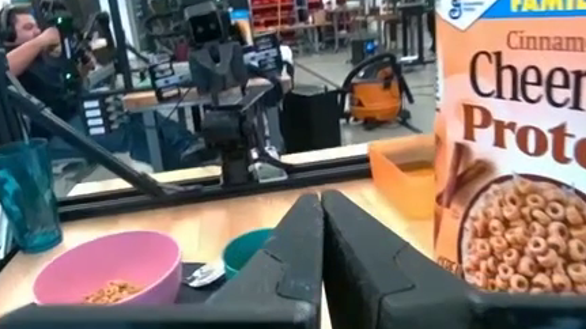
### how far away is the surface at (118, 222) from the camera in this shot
28.5 inches

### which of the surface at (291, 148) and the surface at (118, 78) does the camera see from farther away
the surface at (291, 148)

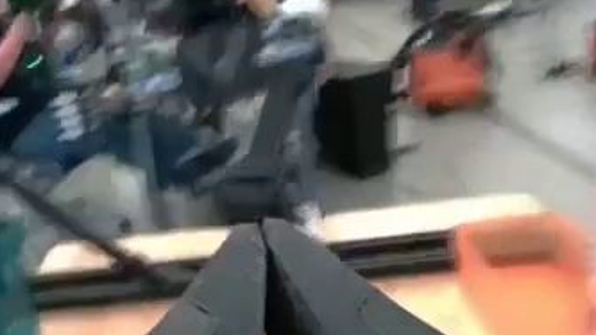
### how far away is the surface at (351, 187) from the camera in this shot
120.7 inches

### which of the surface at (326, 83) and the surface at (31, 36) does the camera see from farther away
the surface at (326, 83)

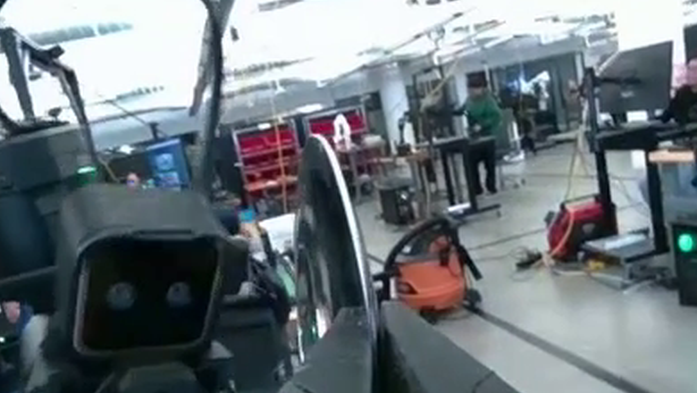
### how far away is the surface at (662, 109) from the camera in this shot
147.8 inches

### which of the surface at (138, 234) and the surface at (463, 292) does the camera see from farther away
the surface at (463, 292)

